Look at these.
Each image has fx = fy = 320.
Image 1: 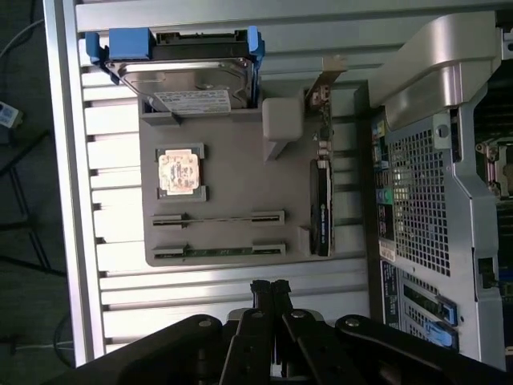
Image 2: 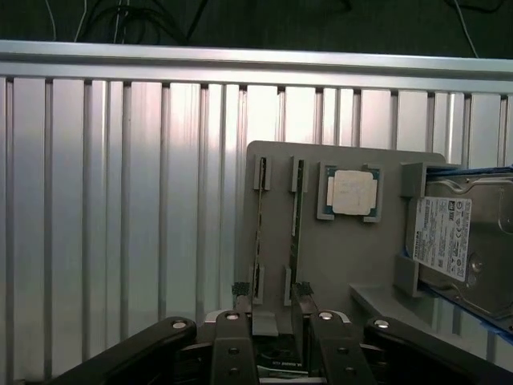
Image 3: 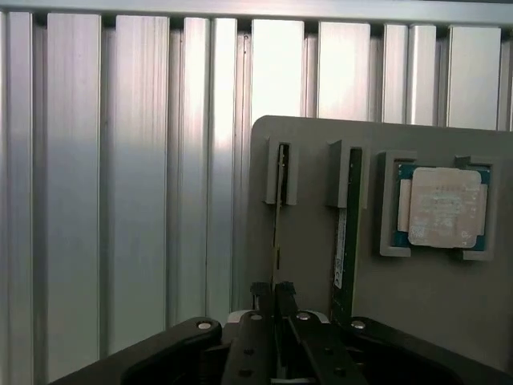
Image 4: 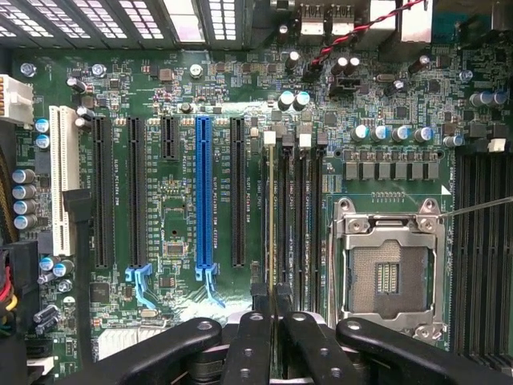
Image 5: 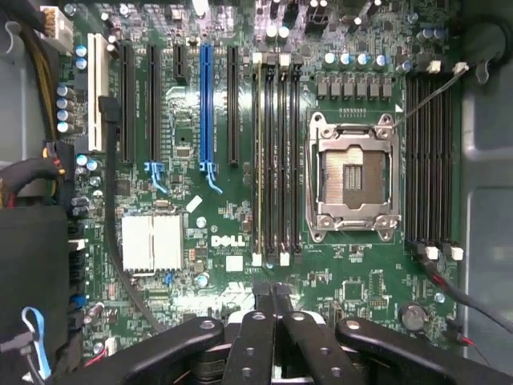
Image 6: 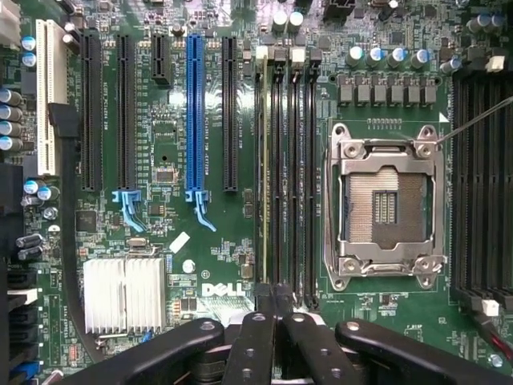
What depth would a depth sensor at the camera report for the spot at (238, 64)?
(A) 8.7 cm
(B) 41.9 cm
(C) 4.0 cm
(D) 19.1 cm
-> (D)
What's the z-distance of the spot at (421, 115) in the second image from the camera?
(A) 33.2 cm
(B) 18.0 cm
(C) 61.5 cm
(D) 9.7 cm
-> (A)
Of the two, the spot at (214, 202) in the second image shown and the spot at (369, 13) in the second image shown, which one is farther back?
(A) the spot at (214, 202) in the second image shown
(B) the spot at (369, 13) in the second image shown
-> (B)
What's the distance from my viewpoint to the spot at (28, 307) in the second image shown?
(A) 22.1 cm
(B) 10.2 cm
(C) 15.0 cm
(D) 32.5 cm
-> (D)
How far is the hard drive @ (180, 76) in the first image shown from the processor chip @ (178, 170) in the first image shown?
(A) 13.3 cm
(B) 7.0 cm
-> (A)
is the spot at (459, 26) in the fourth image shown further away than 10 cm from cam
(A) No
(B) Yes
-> (B)
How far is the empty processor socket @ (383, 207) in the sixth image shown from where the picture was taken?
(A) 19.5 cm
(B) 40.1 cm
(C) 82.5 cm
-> (A)
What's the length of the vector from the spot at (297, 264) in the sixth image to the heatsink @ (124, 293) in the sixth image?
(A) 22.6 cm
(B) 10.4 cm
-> (B)
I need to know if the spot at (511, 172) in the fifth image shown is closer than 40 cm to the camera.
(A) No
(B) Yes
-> (B)
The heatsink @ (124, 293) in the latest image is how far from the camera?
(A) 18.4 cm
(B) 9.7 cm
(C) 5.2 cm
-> (A)
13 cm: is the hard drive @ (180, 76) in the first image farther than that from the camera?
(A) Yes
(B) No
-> (A)
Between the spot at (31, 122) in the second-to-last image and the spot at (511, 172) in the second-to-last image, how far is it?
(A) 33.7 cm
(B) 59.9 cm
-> (A)
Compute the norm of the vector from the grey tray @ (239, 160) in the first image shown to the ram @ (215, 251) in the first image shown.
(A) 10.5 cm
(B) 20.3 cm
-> (A)
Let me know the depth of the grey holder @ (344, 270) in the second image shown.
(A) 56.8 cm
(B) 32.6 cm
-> (B)
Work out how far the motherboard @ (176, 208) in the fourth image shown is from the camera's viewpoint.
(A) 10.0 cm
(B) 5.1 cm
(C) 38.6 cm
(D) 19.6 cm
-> (D)
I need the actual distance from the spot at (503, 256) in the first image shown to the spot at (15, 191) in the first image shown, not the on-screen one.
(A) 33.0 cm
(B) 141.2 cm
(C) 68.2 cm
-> (B)
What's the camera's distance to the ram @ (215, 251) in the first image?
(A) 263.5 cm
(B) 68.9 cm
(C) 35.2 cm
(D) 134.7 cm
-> (C)
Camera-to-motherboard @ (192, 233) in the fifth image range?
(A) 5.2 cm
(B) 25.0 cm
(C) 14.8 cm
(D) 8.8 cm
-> (B)
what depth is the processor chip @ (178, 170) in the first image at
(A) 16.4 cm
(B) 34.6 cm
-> (B)
